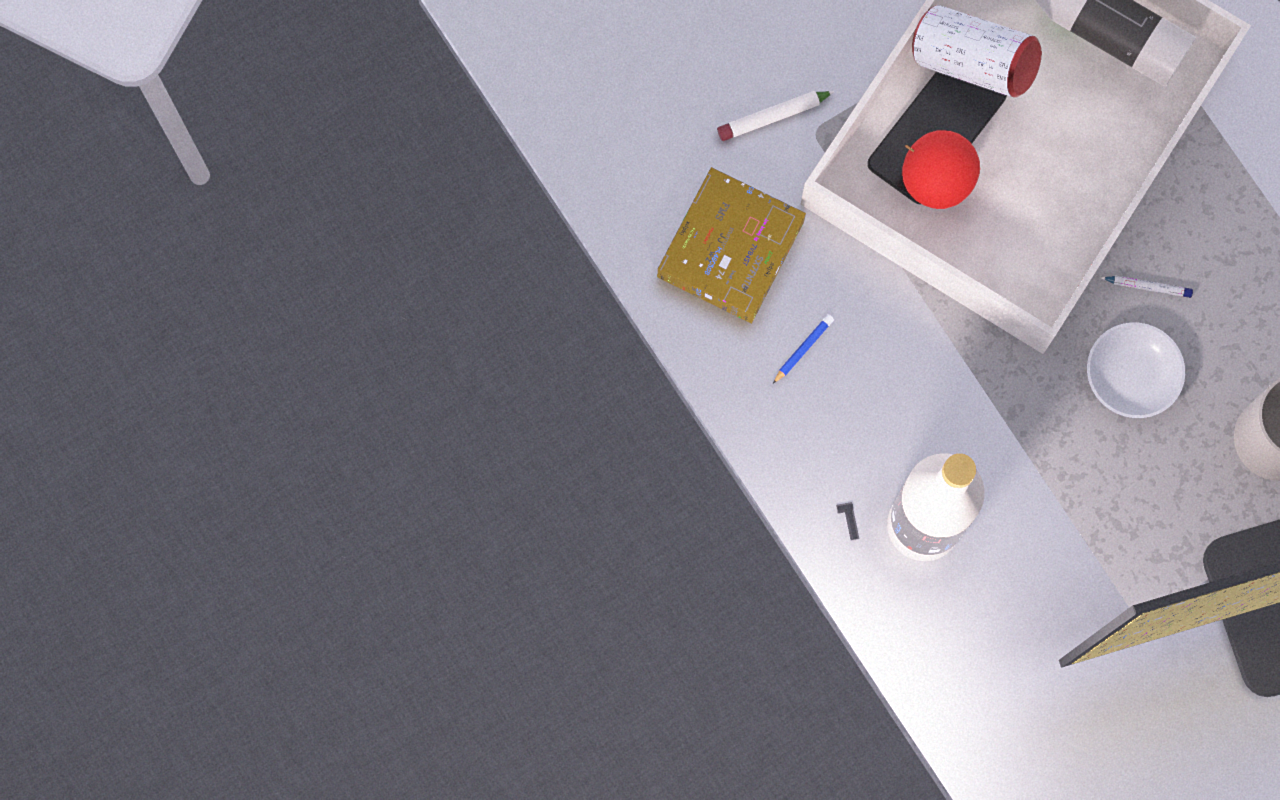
Operator: How far is the bowl at 1136,370 from where the picture was taken, in cm? Answer in JSON.
Robot: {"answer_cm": 271}
Operator: How far is the bottle at 936,506 from where the picture was taken, in cm? Answer in JSON.
Robot: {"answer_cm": 246}
Operator: How far is the marker at 772,114 from where the picture was taken, in cm? Answer in JSON.
Robot: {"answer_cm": 276}
Operator: How far is the hex key at 849,519 from where the picture was taken, in cm? Answer in JSON.
Robot: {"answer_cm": 267}
Operator: How far is the point at 910,187 from where the picture was taken, in cm? Answer in JSON.
Robot: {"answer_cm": 270}
Operator: How far is the point at 1079,184 from where the picture was taken, in cm? Answer in JSON.
Robot: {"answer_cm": 276}
Operator: Given the point at 434,477 and the point at 789,493, return the one closer to the camera. Answer in JSON.
Robot: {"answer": "point at 789,493"}
